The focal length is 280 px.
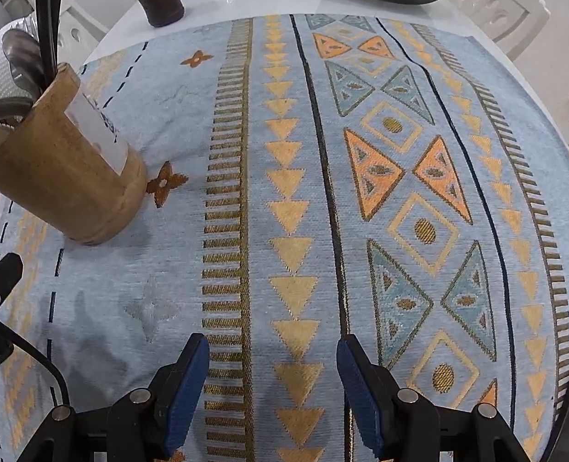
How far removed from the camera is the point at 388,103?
9.00 inches

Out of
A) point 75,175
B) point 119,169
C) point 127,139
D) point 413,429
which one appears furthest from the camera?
point 127,139

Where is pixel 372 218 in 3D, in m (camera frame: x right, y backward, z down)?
(0.059, -0.184, -0.009)

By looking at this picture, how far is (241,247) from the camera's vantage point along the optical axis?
0.180 metres

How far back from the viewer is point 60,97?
104 millimetres

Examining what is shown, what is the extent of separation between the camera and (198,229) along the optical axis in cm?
18.7

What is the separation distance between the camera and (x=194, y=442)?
0.426 feet

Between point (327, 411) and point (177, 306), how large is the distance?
113 millimetres

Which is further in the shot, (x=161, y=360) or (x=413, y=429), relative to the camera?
(x=161, y=360)

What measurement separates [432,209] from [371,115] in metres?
0.097

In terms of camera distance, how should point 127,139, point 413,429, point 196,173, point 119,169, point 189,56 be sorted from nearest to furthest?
point 413,429 → point 119,169 → point 196,173 → point 127,139 → point 189,56

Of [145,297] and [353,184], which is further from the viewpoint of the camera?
[353,184]

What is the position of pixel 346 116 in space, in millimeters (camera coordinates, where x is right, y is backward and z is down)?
(52, -222, -98)

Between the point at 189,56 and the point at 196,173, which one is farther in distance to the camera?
the point at 189,56

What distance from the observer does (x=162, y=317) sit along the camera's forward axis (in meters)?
0.164

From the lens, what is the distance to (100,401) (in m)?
0.139

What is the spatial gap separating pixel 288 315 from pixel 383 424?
0.105 m

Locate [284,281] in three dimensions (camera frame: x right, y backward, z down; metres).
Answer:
(0.000, -0.169, 0.031)

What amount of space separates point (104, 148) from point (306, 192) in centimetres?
13.9

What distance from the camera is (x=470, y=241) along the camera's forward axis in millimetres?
173

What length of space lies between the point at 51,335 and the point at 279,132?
24.9cm

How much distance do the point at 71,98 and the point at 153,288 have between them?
0.134 metres

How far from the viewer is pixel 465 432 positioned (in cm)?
5.3
